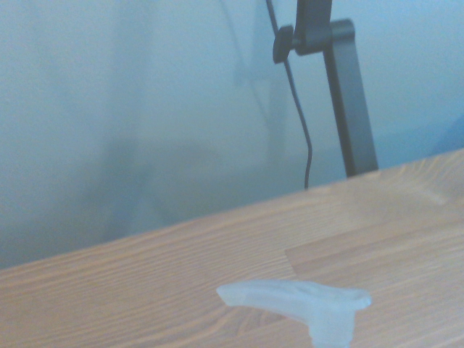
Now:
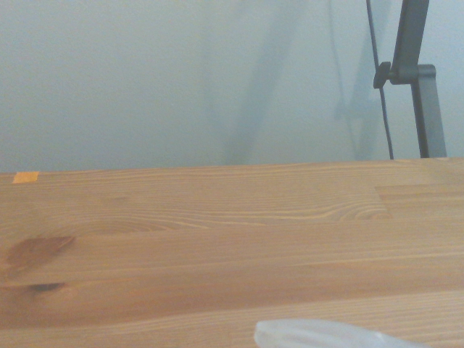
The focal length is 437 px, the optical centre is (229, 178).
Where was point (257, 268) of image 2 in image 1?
out of view
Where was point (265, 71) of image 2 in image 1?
[132, 38]
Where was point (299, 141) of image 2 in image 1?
[196, 116]
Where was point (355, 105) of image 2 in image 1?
[258, 65]
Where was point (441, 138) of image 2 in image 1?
[365, 126]
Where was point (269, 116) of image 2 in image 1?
[151, 93]
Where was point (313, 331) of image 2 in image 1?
out of view
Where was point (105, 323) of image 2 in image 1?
out of view
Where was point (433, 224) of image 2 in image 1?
[370, 308]
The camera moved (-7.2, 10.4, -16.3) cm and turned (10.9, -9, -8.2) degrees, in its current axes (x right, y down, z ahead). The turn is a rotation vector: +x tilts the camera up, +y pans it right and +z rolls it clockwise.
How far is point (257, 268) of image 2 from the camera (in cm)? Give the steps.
In image 1: out of view, so can't triangulate
Depth ≈ 35.2 cm
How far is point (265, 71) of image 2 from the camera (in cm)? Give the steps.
In image 1: (132, 38)
Lens distortion: small
Corrected for the turn = (132, 38) rotated by (-10.9, 9, 8.2) degrees = (218, 120)
Disparity in y = 120 - 71 = 49 px
Pixels from centre = 120 - 178 = -58 px
Depth = (focal length * move down - pixels from centre * move ahead) / disparity = (437 * 10.4 - (-58) * (-16.3)) / 49 = (4544.8 - 945.4) / 49 = 3599.4 / 49 = 73.5 cm
